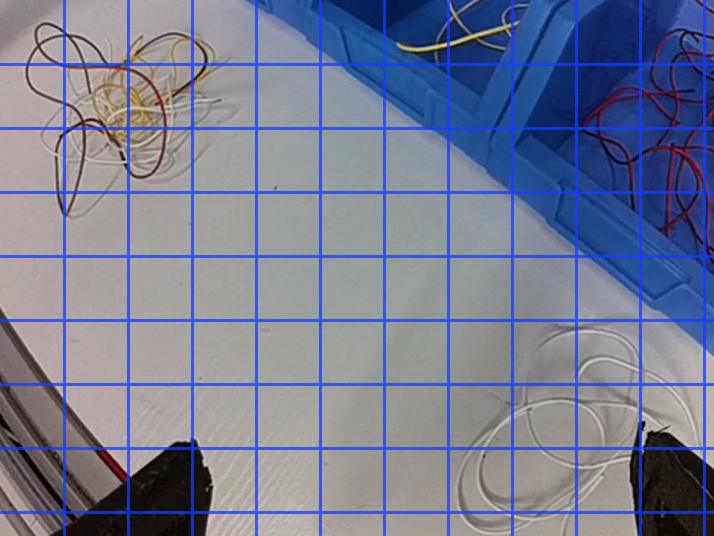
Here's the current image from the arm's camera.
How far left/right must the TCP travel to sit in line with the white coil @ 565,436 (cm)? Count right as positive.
7.0
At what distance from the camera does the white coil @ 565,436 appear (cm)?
22.1
